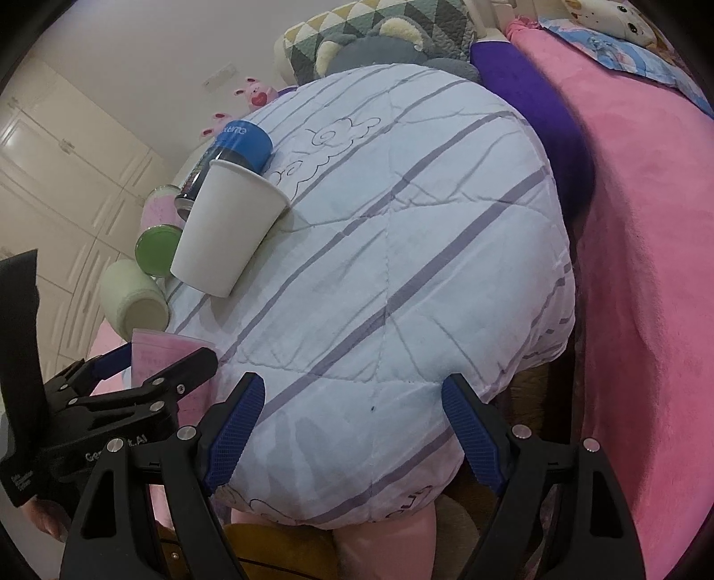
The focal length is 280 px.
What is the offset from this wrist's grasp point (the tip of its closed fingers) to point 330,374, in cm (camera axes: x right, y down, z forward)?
(-1.2, -0.2, 0.7)

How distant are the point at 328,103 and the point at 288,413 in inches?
12.86

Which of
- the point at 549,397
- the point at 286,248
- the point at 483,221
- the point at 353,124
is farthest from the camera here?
the point at 549,397

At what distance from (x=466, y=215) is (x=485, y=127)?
0.291 ft

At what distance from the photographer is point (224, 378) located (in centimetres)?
17.2

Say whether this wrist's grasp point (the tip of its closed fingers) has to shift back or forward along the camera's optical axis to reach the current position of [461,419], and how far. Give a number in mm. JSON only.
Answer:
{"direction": "back", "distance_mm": 38}

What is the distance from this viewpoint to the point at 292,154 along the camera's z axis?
246 mm

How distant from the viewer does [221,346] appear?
185 mm

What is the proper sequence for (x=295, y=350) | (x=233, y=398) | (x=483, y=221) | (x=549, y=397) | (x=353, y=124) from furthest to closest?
(x=549, y=397), (x=353, y=124), (x=295, y=350), (x=483, y=221), (x=233, y=398)

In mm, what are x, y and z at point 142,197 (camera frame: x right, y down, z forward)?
(-1475, -760, 1415)

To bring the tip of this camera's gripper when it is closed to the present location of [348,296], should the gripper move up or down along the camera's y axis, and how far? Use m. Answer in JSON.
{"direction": "up", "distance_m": 0.042}

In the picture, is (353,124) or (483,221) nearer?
(483,221)

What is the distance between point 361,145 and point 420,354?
6.78 inches

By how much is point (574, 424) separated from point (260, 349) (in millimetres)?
592

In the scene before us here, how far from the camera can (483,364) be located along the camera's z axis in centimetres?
11.4

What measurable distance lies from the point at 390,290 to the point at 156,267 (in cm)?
25.8

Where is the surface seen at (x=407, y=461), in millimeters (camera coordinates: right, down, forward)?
(26, 72, 112)

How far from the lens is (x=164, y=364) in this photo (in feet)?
0.50

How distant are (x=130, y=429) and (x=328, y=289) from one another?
127mm

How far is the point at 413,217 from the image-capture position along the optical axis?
14.9 cm

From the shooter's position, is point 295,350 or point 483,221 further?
point 295,350

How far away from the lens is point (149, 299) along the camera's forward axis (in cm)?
21.2

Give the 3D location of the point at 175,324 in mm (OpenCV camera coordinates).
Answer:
(-172, 19, 230)

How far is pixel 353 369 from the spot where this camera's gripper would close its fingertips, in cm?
0.6

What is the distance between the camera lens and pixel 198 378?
134 mm

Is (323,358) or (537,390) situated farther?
(537,390)

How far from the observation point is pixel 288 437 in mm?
132
